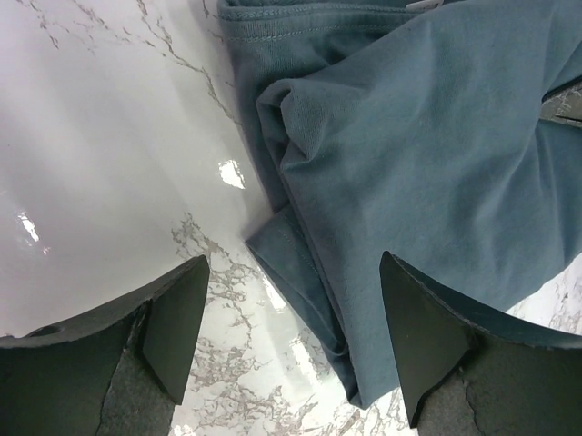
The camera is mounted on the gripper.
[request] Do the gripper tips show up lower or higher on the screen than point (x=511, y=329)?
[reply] higher
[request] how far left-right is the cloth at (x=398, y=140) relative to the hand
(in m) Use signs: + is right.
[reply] +0.053
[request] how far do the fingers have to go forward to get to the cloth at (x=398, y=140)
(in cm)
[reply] 6.3
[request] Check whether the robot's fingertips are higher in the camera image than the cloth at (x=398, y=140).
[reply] no
